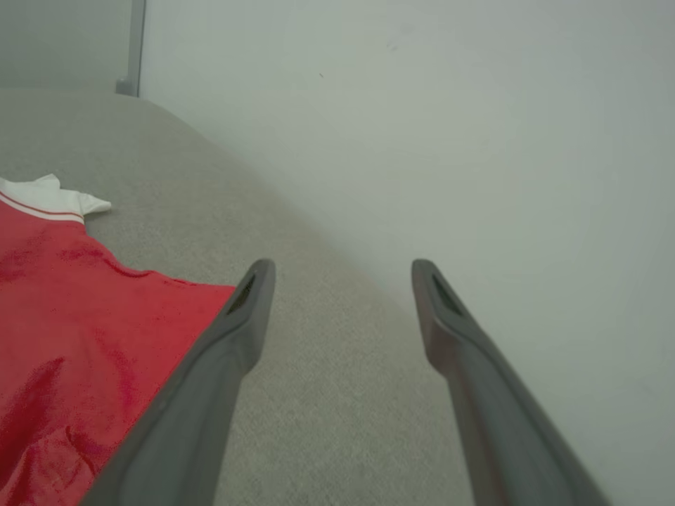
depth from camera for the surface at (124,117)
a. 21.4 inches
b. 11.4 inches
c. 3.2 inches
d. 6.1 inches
a

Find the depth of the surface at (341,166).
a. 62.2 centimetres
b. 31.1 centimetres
a

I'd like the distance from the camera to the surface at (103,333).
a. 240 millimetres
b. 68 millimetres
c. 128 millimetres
a

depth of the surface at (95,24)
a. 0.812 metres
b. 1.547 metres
a

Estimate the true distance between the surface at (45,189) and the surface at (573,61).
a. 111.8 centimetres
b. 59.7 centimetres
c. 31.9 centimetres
b

